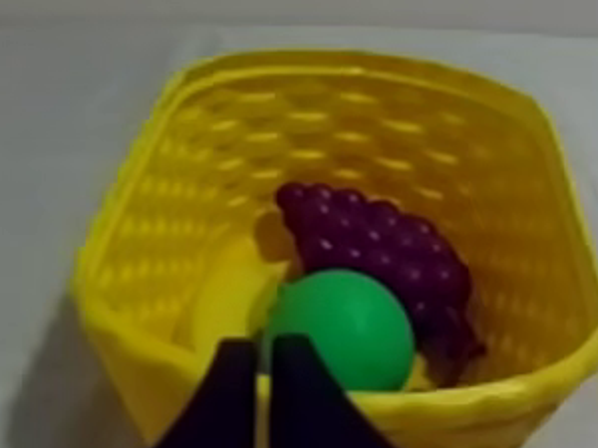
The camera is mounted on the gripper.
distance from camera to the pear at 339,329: 30.6 cm
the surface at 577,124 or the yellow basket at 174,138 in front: The yellow basket at 174,138
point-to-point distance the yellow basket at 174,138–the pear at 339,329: 12.8 cm
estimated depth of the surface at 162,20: 71.4 cm
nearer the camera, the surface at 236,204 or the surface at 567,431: The surface at 567,431
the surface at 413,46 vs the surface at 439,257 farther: The surface at 413,46
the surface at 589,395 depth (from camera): 36.7 cm
